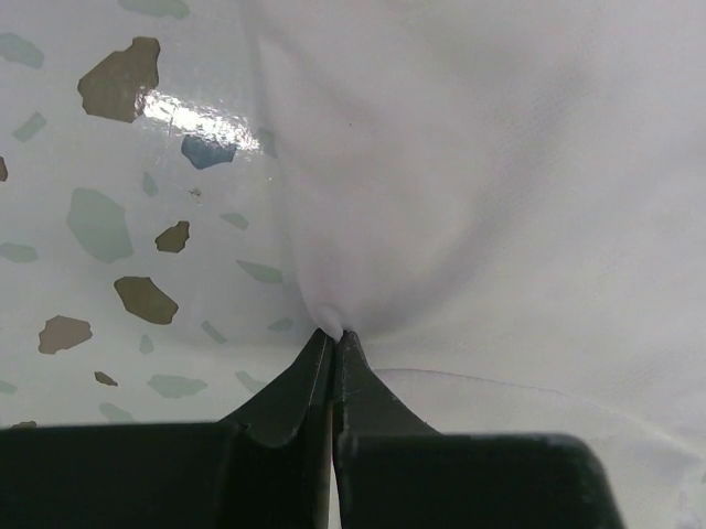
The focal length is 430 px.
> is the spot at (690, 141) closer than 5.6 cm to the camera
No.
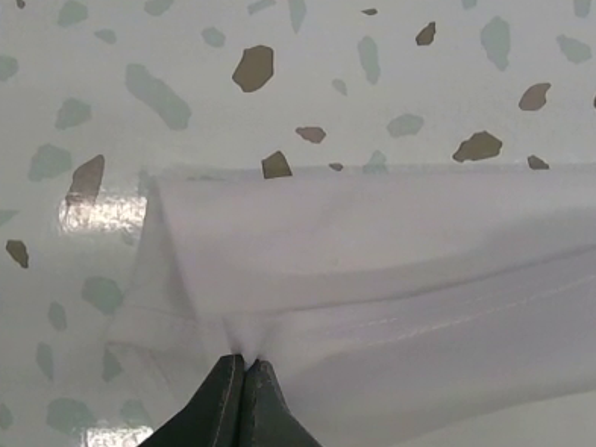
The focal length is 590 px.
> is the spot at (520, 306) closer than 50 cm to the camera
Yes.
